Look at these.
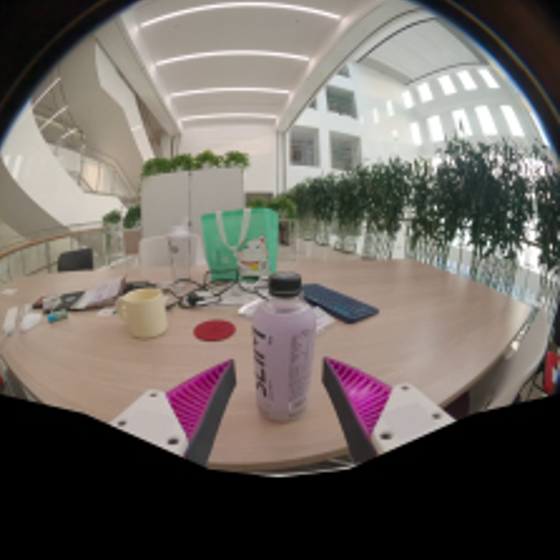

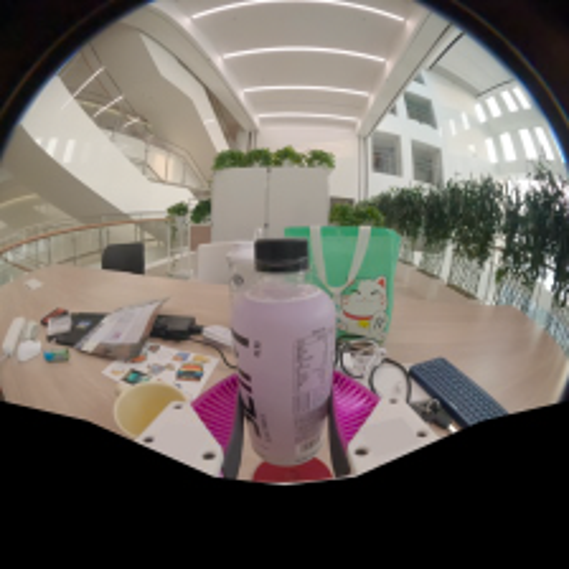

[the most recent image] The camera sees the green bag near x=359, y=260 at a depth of 45 cm.
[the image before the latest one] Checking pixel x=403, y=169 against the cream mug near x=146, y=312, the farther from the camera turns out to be pixel x=403, y=169.
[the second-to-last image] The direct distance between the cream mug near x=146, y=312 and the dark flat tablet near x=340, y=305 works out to 46 cm.
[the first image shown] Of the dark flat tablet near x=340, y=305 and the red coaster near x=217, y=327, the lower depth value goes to the red coaster.
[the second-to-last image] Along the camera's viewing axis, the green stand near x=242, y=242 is 76 cm out.
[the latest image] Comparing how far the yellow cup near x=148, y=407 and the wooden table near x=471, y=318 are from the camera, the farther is the wooden table.
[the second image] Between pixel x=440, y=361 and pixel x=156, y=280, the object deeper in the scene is pixel x=156, y=280.
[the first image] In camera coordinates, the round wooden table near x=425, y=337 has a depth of 38 cm.
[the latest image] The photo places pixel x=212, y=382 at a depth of 34 cm.
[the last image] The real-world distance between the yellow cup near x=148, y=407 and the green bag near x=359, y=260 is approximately 46 cm.
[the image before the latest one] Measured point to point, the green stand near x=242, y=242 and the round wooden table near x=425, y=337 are 64 cm apart.
